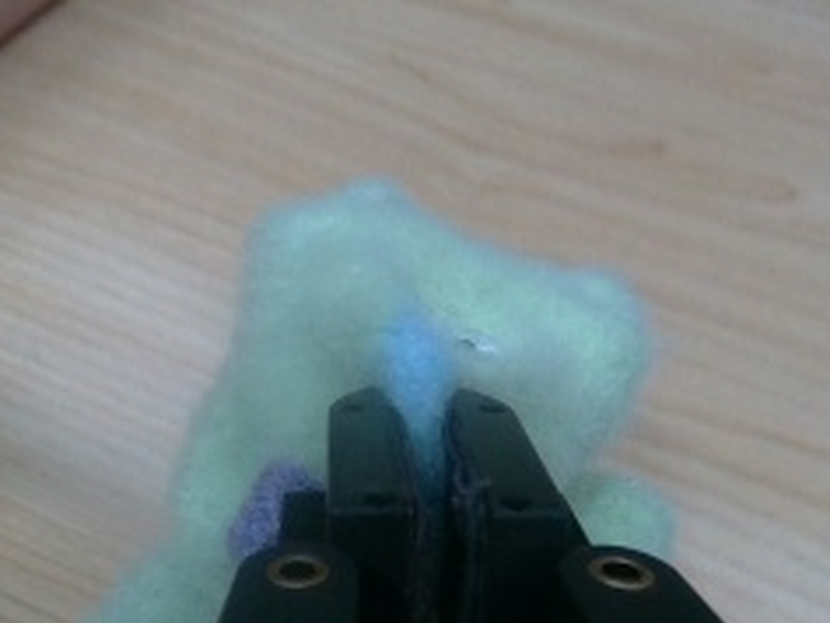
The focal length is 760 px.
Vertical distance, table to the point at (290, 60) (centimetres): 0.0
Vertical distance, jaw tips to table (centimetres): 6.0
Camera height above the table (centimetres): 15.8
